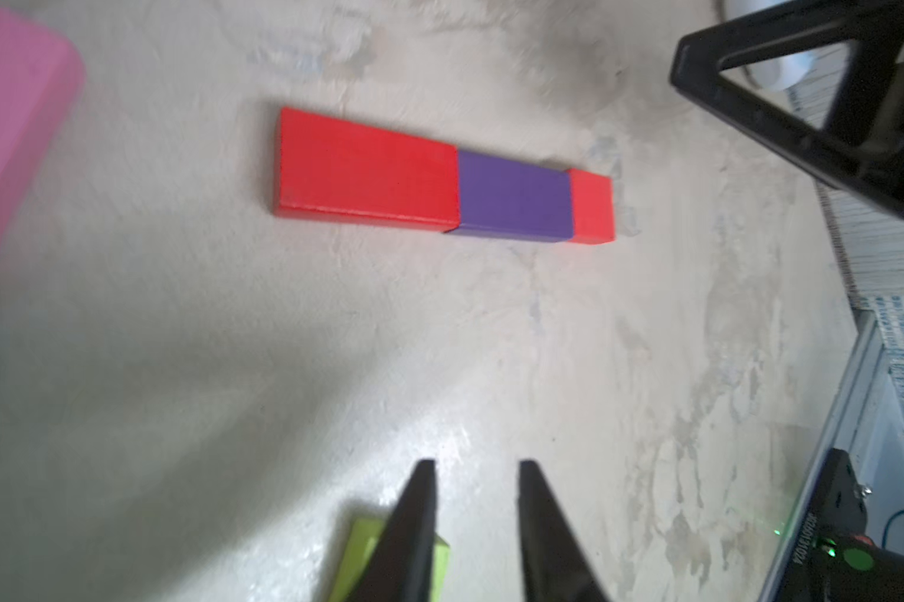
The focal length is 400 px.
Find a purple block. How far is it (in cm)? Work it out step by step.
Location: (514, 197)
Endpoints: (511, 238), (518, 162)
Span in pixels = √((518 − 511)² + (238 − 162)²) = 76 px
True span ≈ 2.9 cm
Depth = focal length × true span / span in pixels = 400 × 2.9 / 76 = 15.3 cm
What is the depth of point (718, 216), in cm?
28.5
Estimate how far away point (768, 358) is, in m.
0.306
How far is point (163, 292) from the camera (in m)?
0.103
